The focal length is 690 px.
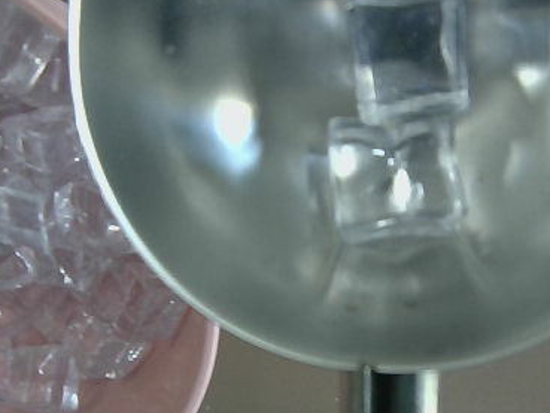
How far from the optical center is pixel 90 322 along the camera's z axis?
260 millimetres

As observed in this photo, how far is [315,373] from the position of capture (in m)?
0.320

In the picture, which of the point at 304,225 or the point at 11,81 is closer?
the point at 304,225

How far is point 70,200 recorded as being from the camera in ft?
0.770

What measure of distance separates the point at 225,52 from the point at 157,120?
0.017m

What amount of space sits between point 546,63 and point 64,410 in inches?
9.09

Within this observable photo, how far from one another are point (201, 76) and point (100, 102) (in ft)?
0.056

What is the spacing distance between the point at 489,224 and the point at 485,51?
2.8 centimetres

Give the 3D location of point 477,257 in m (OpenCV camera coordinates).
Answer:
(0.033, 0.008, 0.109)

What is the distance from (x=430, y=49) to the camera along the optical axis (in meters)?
0.112

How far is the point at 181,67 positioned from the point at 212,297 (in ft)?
0.129

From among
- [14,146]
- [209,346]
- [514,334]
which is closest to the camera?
[514,334]

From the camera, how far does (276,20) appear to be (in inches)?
4.65

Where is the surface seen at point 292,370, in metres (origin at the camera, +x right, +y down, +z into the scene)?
(0.008, 0.076, 0.321)

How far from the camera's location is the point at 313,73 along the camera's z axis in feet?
0.387

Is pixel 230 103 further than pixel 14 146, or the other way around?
pixel 14 146

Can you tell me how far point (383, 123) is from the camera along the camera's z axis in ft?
0.376

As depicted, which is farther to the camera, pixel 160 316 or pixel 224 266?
pixel 160 316

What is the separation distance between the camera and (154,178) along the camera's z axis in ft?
0.372

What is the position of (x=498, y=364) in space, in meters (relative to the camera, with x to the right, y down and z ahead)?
(0.101, 0.072, 0.307)

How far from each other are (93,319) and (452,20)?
191 mm

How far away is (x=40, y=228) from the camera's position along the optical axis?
24.0cm

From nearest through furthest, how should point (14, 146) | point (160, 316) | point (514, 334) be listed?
point (514, 334) → point (14, 146) → point (160, 316)
